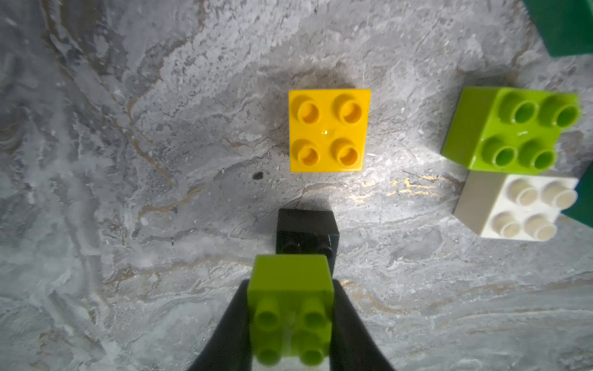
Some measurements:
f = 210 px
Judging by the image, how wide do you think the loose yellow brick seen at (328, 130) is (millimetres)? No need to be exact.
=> To fit around the loose yellow brick seen at (328, 130), the fingers should spread 31 mm.
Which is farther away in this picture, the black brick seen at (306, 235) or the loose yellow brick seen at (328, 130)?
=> As for the black brick seen at (306, 235) and the loose yellow brick seen at (328, 130), the farther away is the black brick.
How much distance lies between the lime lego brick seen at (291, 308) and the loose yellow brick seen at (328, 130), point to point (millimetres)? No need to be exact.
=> The estimated distance from the loose yellow brick seen at (328, 130) to the lime lego brick seen at (291, 308) is 65 mm.
